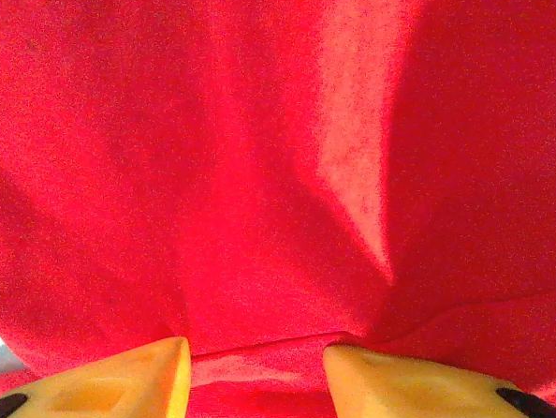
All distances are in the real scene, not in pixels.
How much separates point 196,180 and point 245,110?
2.1 cm

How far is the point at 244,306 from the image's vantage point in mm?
90

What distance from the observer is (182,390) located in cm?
8.6

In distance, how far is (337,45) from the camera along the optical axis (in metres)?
0.06

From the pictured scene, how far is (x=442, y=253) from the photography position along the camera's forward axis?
0.07 metres

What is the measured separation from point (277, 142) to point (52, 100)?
0.05m

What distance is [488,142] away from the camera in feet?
0.22

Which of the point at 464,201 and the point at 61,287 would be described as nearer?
the point at 464,201

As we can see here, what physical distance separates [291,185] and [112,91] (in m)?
0.04

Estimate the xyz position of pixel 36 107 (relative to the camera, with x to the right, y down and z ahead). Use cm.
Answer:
(-5.5, -2.3, 8.2)

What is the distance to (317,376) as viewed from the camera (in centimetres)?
9.4

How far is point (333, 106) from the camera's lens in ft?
0.22

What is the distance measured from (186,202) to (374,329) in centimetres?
5.2

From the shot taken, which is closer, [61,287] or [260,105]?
[260,105]

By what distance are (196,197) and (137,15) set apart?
0.04 metres

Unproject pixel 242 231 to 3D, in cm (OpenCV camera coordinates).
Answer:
(-0.8, 0.5, 8.5)

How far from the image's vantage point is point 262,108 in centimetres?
7.1

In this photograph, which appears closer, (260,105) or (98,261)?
(260,105)

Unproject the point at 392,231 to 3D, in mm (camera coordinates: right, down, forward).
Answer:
(24, 5, 77)

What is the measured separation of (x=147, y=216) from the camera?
89 millimetres
